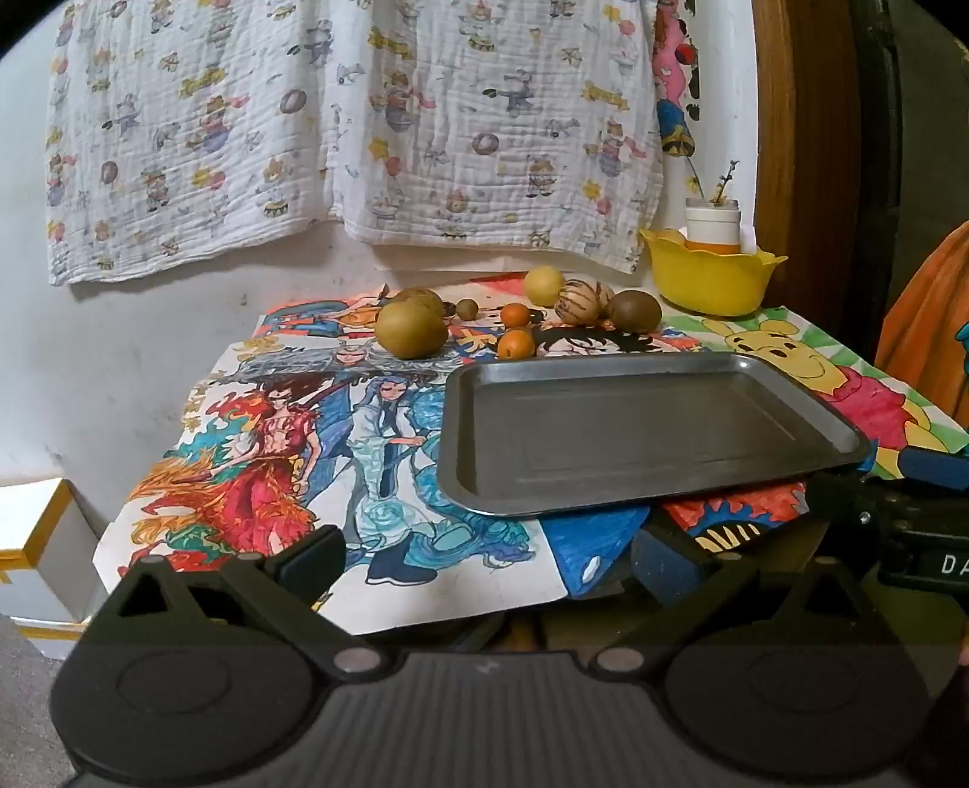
### Down or up in the picture: which way must the printed cloth at (340,120) go to end up at the striped melon?
Down.

### Relative to the bare metal tray at (637,491), is the printed cloth at (340,120) closer to or farther from the camera?
Farther.

### which direction does the large green-brown pear need to be dragged to reach the yellow bowl at (708,282), right or left?
Right.

### In camera-relative terms, what left/right, up/down and forward/back movement carries the striped melon at (578,303) to the position of the brown kiwi at (634,310)? I need it in cm.
Right by 6 cm; down by 1 cm; back by 2 cm.

### Suppose the fingers open to 3 cm. Is the large green-brown pear too wide to slip between them? Reply YES or NO.
YES.

